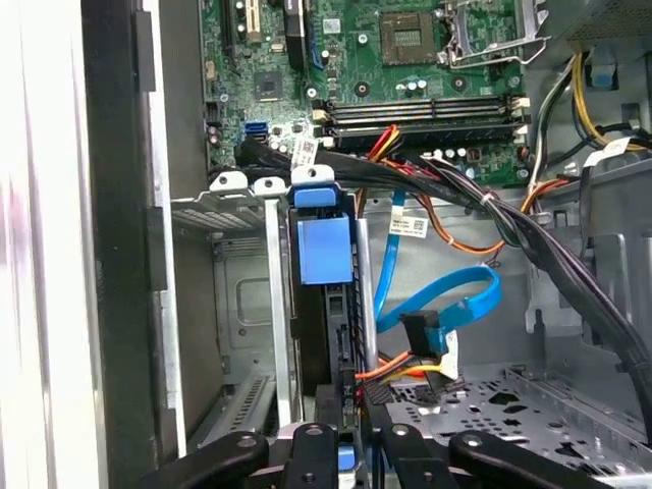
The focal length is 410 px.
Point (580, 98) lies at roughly 286 mm from the camera.
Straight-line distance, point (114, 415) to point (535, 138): 324 mm.
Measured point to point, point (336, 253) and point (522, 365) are 234 mm apart.
